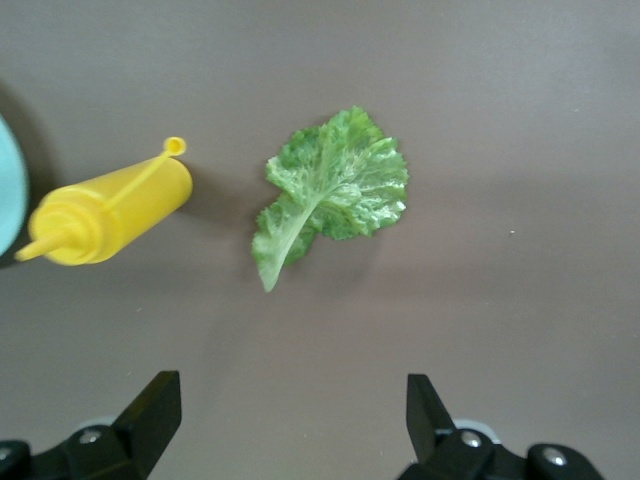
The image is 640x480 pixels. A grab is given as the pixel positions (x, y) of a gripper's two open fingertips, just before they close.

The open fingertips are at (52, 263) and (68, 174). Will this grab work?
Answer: Yes

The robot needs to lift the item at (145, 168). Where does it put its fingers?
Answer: [[81, 167], [82, 282]]

